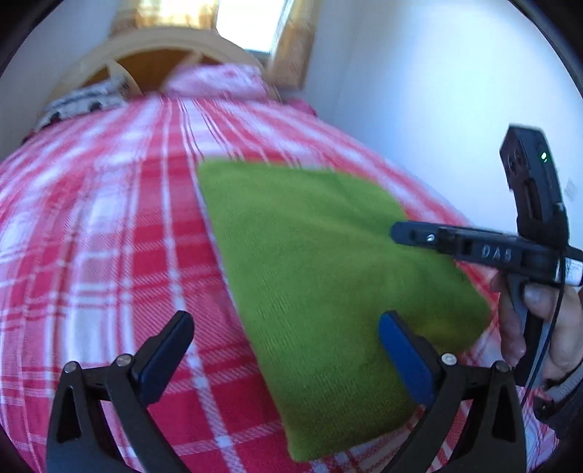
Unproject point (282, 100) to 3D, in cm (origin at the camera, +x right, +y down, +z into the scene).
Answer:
(-1.9, -116.0, 146.4)

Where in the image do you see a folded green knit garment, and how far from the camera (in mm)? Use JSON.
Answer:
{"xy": [321, 277], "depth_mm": 130}

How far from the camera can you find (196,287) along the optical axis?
156 mm

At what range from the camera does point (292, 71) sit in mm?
1231

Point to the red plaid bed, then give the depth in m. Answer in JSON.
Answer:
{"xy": [102, 233], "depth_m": 0.171}

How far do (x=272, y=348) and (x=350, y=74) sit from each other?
2.17 m

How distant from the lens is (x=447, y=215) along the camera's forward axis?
39.8 cm

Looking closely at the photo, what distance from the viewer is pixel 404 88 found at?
109.1 cm

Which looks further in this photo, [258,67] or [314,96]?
[314,96]

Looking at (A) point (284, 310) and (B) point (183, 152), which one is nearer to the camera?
(A) point (284, 310)

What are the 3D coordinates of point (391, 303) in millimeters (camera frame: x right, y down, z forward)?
(65, 33, 123)

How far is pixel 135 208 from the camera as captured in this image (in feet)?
0.67

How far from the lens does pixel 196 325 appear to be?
0.447 ft

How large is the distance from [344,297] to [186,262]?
5.00 inches

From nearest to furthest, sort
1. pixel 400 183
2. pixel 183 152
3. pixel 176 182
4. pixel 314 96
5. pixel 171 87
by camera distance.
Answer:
pixel 176 182 → pixel 183 152 → pixel 400 183 → pixel 171 87 → pixel 314 96

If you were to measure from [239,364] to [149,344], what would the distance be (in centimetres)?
6.5

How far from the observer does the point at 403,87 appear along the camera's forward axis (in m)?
1.10

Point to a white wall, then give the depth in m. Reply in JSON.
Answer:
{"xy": [437, 109], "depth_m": 0.940}

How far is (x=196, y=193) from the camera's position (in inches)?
9.64

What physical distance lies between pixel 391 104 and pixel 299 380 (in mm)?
1778
